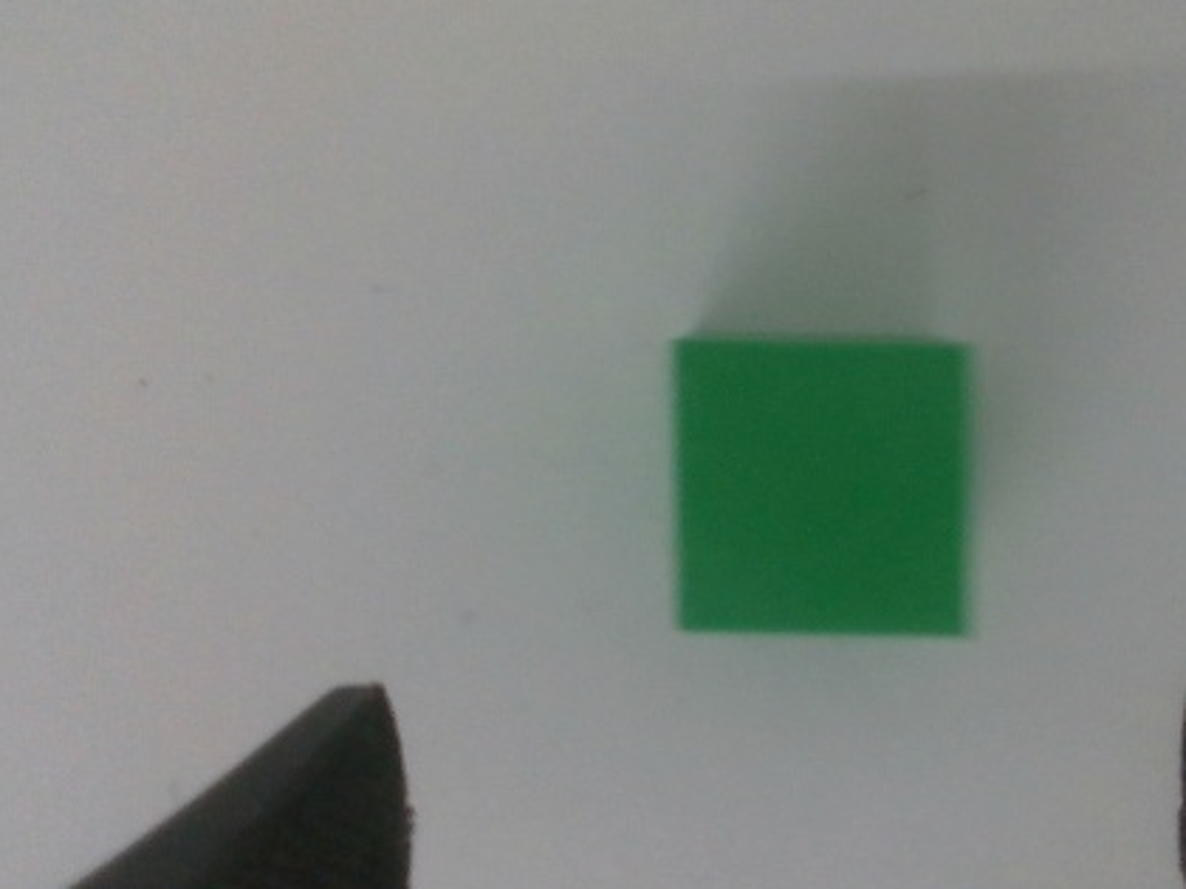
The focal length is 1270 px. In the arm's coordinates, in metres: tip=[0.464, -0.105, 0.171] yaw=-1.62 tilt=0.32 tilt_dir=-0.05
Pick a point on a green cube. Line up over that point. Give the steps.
Green cube: at (823, 419)
Going straight down, the gripper lands at: (798, 590)
Offset right in the image: about 0.005 m
Offset up in the image: about 0.027 m
Image right, in the arm's axes = (cos(yaw), sin(yaw)) = (cos(-1.62), sin(-1.62)) = (-0.049, -0.999)
Image up, in the arm's axes = (-sin(yaw), cos(yaw)) = (0.999, -0.049)
Move = offset right * image right + offset up * image up = 0.005 * (-0.049, -0.999) + 0.027 * (0.999, -0.049) = (0.027, -0.006) m
Goal = tip + move = (0.464, -0.105) + (0.027, -0.006) = (0.491, -0.111) m
Distance to move = sqrt(0.027^2 + (-0.006)^2) = 0.028 m
Lined up before the move (within 0.02 m)? 0.028 >= 0.02, so no
